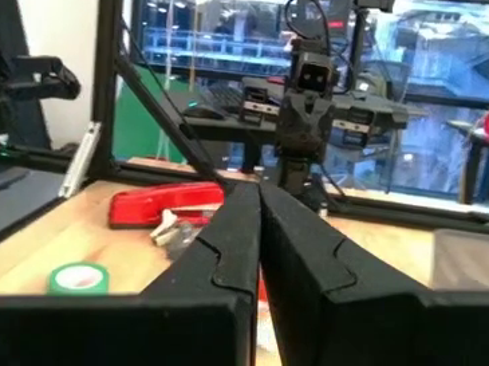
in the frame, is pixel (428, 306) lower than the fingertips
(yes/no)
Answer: yes
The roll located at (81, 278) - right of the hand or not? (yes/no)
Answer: no
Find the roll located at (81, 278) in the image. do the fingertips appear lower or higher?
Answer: higher
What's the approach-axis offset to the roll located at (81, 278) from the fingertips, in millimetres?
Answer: 262
